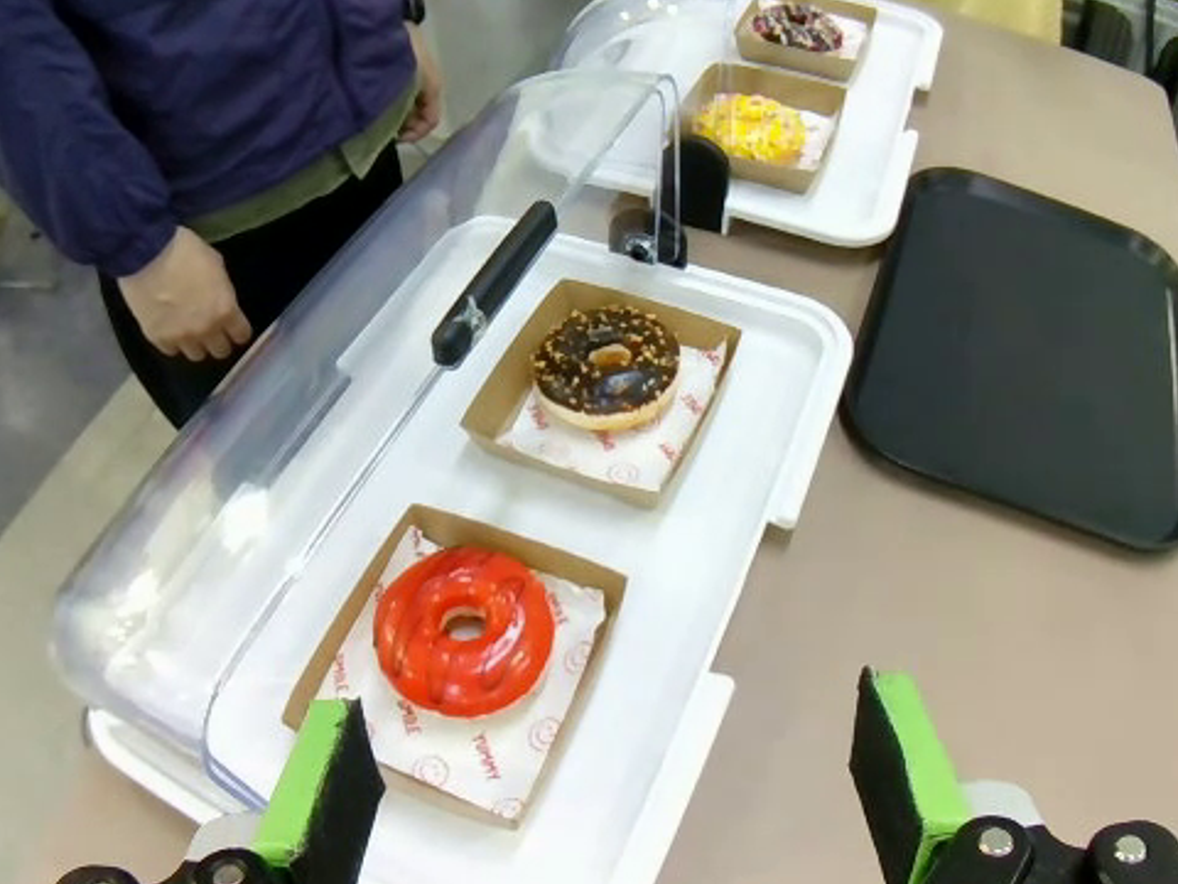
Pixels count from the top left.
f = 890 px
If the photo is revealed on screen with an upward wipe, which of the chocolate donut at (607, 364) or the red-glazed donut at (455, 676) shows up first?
the red-glazed donut
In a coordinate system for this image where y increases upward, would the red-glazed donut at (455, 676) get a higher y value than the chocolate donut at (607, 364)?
no
